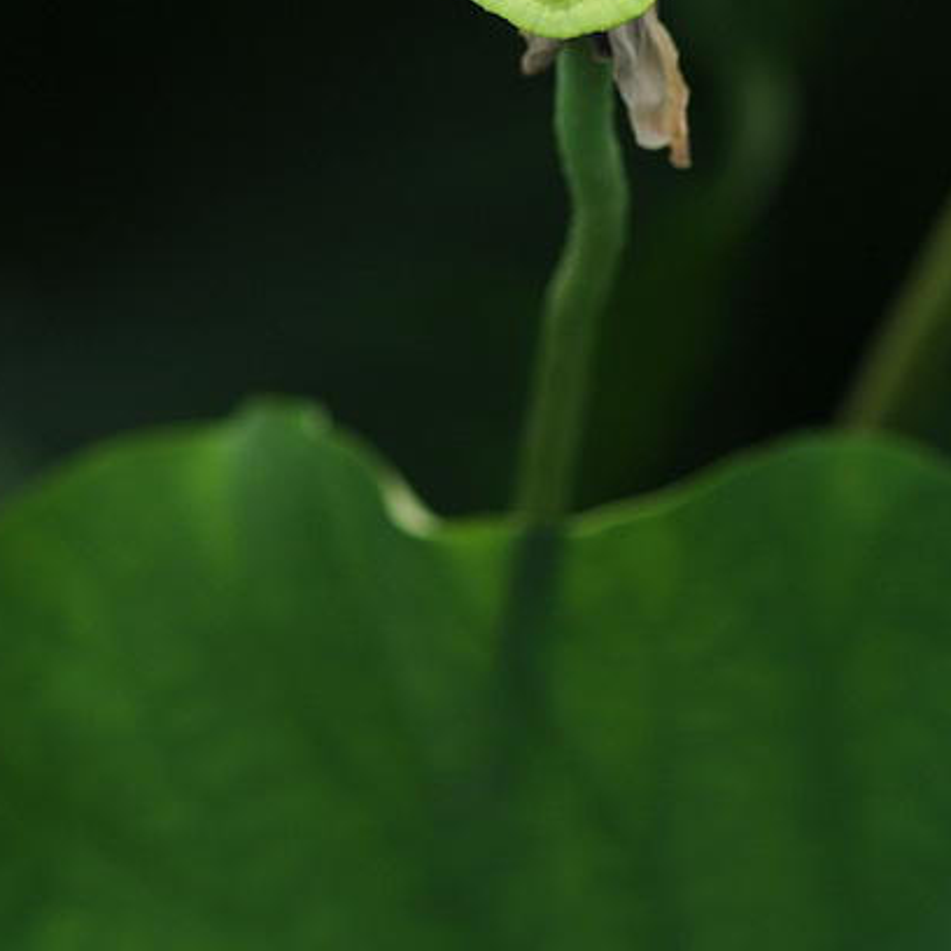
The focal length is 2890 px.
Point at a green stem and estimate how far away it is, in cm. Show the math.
Position in the image: (574, 285)
Edge pixels: (546, 523), (588, 43)
Size in the image = √((588 − 546)² + (523 − 43)²) = 482 px
Physical size ≈ 11.0 cm
Depth = focal length × physical size / size in the image = 2890 × 11.0 / 482 = 66.0 cm
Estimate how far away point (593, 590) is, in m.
0.748
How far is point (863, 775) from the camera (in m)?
0.758
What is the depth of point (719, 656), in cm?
74.8
